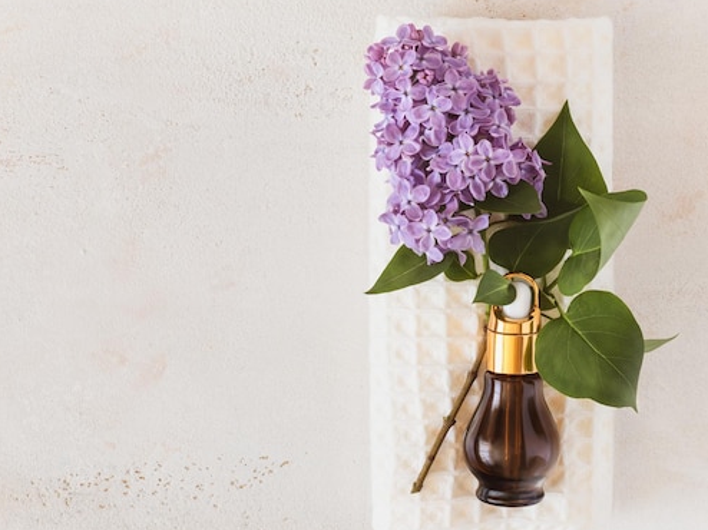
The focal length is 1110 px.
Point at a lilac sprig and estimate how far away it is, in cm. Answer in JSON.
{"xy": [442, 142], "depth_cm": 46.2}
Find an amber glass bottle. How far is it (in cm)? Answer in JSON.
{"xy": [513, 411], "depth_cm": 49.8}
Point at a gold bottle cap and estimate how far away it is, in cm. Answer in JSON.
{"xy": [515, 331], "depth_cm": 48.9}
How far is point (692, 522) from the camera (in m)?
0.565
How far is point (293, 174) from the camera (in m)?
0.550
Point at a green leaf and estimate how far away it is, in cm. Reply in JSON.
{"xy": [594, 350], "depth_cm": 48.2}
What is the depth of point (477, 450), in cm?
50.4
